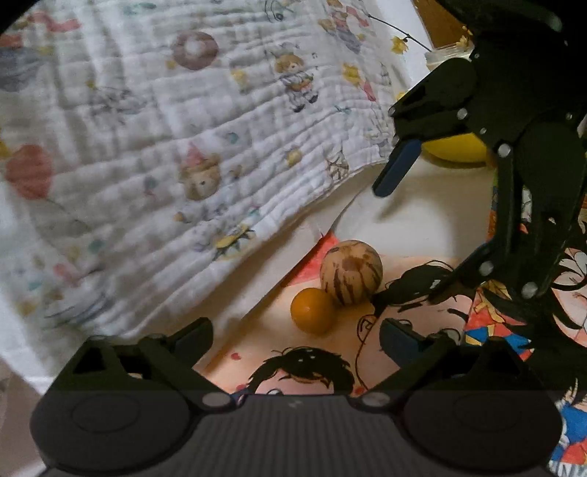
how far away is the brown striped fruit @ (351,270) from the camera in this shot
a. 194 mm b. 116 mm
a
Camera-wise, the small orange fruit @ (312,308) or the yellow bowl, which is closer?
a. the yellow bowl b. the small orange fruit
b
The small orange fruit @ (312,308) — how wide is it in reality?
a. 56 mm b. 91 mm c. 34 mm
c
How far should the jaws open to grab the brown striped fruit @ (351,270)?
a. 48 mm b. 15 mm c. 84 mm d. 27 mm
a
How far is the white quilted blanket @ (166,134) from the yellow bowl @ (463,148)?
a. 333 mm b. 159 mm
a
